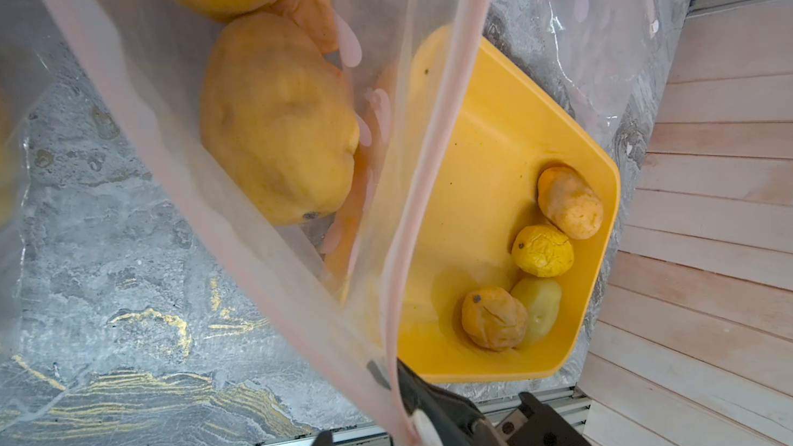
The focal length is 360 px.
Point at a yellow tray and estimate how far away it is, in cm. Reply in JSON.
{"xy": [516, 135], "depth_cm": 38.8}
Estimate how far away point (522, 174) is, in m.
0.429
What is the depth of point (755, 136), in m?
0.577
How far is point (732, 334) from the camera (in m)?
0.568
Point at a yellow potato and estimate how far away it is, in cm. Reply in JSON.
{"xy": [278, 117], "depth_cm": 15.2}
